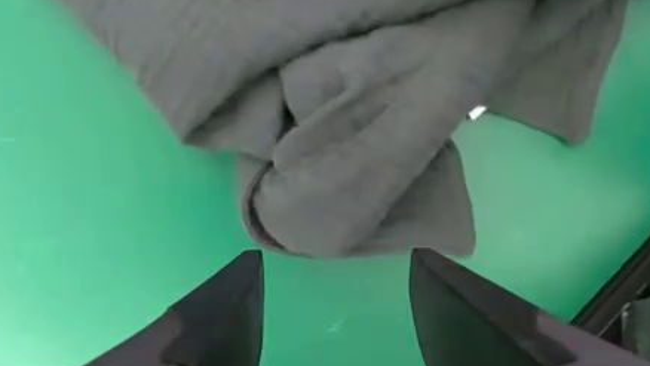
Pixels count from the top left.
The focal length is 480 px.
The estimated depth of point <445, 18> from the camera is 15.9 centimetres.
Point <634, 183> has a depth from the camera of 22.7 centimetres.
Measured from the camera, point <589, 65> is 20.9 centimetres away.
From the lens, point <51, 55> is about 19.4 centimetres away.
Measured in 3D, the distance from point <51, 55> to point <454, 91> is 16.0 centimetres.
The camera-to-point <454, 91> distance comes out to 15.3 centimetres.
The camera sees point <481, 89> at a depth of 16.1 centimetres.
